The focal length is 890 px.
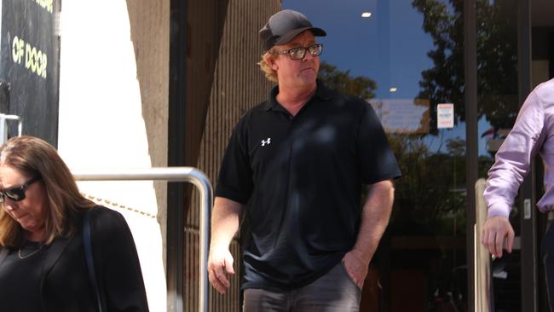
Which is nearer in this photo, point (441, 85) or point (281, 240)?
point (281, 240)

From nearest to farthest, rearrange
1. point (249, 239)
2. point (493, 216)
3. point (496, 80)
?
point (493, 216) < point (249, 239) < point (496, 80)

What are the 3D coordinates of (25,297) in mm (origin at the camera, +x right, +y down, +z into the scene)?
(-798, 449, 2840)

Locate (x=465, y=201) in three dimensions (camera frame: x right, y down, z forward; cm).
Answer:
(120, 29, 566)

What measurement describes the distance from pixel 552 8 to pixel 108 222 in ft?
13.2

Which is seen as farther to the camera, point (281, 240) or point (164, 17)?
point (164, 17)

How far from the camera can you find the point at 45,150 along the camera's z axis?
3.02m

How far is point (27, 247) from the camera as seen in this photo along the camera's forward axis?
9.85ft

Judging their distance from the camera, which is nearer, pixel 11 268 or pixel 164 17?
pixel 11 268

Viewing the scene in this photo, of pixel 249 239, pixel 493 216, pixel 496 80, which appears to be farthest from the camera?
pixel 496 80

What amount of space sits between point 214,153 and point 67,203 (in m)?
3.06

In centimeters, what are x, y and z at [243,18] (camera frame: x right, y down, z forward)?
(-23, -95, 614)

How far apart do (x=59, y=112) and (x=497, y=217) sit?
11.4 feet

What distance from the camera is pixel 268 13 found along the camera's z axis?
6008mm

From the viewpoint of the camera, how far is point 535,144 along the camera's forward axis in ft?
9.94

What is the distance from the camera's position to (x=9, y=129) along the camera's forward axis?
13.6ft

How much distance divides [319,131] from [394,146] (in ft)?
8.23

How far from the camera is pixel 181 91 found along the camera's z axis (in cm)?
585

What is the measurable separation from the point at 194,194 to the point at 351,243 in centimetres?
275

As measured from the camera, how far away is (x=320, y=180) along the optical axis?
10.7 feet

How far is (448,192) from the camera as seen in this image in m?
5.68

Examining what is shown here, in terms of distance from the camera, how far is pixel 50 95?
187 inches

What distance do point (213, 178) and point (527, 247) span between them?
2.08 metres
